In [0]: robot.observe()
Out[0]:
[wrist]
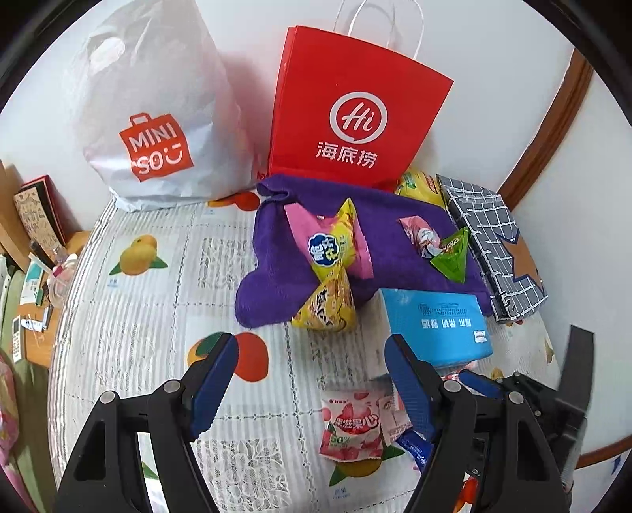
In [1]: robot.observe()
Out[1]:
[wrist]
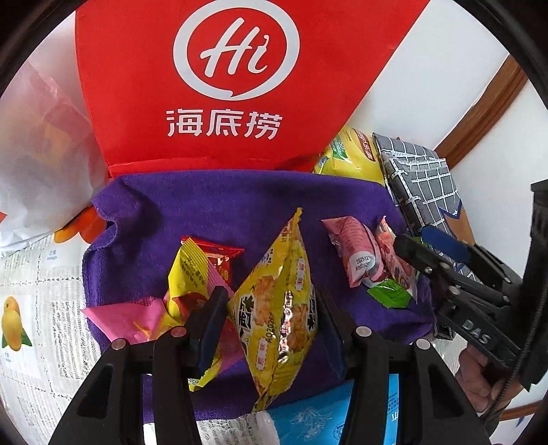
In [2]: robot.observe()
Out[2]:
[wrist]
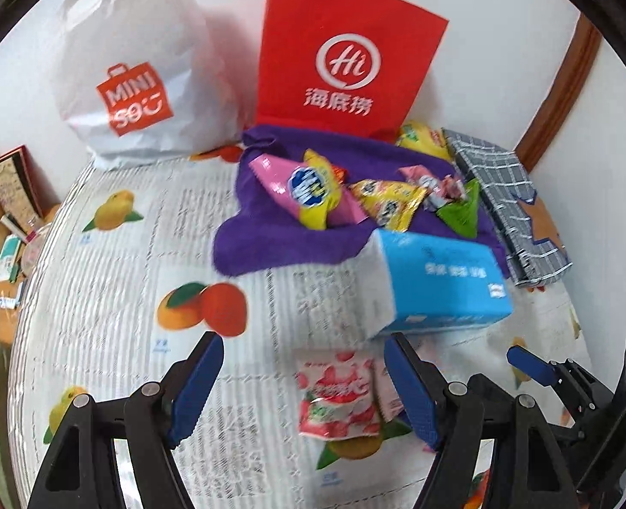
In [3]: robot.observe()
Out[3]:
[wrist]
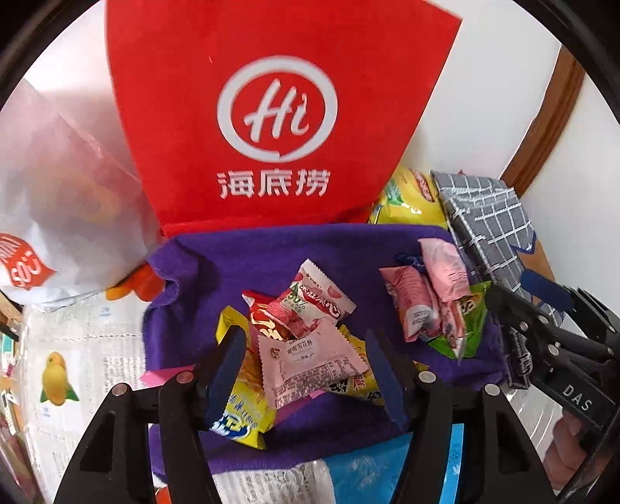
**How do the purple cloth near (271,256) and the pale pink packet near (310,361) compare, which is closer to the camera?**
The pale pink packet.

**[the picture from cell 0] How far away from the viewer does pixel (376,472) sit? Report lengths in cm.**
17.6 centimeters.

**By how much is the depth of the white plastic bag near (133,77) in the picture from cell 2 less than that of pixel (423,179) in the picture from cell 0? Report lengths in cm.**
25.1 centimeters.

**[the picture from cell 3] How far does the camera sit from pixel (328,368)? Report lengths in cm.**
15.5 centimeters.

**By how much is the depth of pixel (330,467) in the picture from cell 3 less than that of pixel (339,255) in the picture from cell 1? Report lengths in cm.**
8.8 centimeters.

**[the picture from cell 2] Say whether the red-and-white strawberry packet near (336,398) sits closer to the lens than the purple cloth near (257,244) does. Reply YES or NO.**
YES.

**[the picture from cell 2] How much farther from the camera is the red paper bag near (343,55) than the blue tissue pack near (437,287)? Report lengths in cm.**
6.8 centimeters.

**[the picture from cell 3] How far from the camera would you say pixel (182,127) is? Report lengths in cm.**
12.6 centimeters.

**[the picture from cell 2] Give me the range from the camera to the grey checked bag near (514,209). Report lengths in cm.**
40.7 centimeters.

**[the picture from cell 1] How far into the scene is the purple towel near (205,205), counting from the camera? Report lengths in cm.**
20.2 centimeters.

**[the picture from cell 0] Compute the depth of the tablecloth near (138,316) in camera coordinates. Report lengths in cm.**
21.8 centimeters.

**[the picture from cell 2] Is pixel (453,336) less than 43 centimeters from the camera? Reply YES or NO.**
YES.

